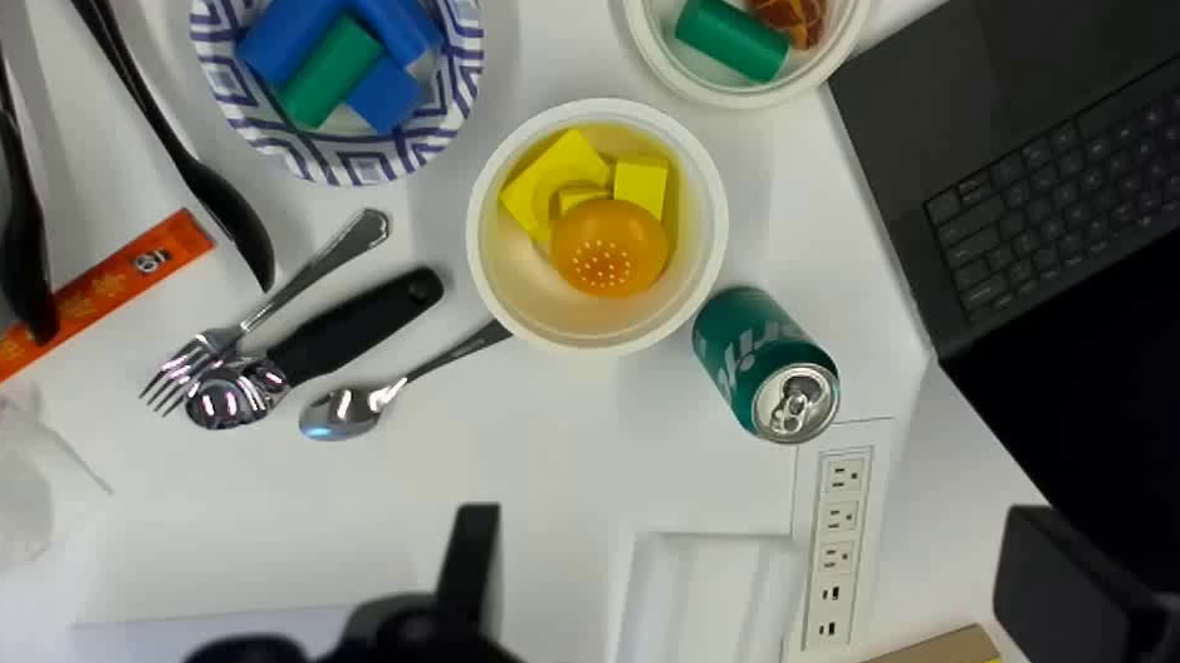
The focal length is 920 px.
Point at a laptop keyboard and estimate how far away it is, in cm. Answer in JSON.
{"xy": [1067, 202], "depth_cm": 62.2}
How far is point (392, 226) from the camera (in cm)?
57.8
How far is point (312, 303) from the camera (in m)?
0.592
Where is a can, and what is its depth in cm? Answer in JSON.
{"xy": [772, 369], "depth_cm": 53.0}
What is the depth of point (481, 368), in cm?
63.2
